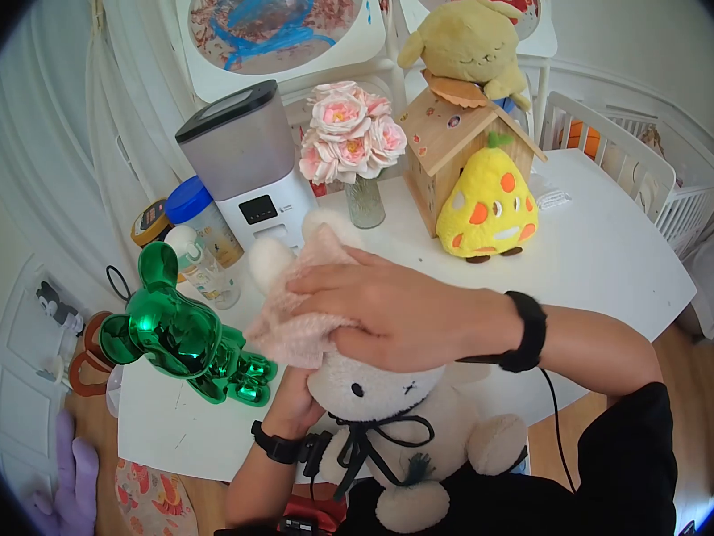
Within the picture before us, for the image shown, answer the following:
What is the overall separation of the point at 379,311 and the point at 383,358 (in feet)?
0.103

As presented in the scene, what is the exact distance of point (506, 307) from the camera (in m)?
0.177

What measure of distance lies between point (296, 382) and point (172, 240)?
309 millimetres

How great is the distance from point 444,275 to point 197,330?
1.249 feet

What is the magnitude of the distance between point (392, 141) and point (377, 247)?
20.8 centimetres

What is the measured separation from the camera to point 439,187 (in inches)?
17.15

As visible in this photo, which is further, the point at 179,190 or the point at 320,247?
the point at 179,190

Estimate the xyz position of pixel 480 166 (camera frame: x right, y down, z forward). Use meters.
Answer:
(0.184, -0.151, 0.362)

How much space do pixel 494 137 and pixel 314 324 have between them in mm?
365

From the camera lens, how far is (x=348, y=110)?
365mm

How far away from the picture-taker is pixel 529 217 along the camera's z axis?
0.401 m

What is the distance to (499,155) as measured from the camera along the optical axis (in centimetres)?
34.7

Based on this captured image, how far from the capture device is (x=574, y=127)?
0.639 metres

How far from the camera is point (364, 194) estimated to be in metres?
0.512

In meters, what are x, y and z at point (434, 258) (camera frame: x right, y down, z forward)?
(0.140, -0.018, 0.483)

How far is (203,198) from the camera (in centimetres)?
45.3

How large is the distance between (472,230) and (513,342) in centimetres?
26.9

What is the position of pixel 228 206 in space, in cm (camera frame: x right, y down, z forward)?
(-23.5, -11.1, 45.5)

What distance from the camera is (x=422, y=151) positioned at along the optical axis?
422 millimetres
